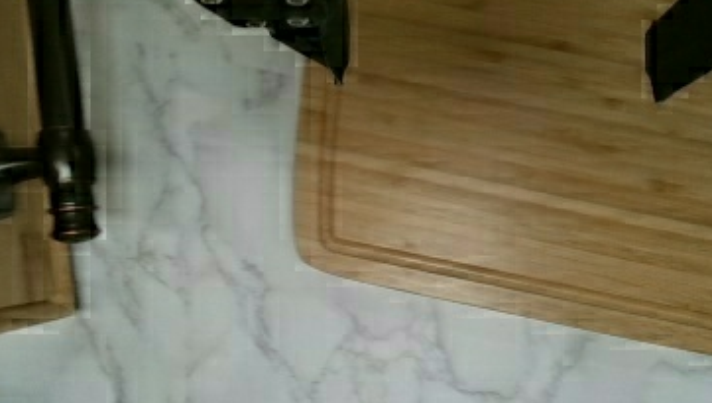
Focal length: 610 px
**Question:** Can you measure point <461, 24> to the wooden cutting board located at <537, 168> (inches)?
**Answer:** Roughly 4.0 inches.

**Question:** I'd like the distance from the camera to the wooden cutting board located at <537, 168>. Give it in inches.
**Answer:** Roughly 14.7 inches.

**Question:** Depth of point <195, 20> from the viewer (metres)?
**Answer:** Roughly 0.405 metres.

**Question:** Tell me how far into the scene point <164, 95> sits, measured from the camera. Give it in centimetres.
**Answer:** Roughly 40.5 centimetres.

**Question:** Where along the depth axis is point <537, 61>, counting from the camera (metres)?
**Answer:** Roughly 0.377 metres.

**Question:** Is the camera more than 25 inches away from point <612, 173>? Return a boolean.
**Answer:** False

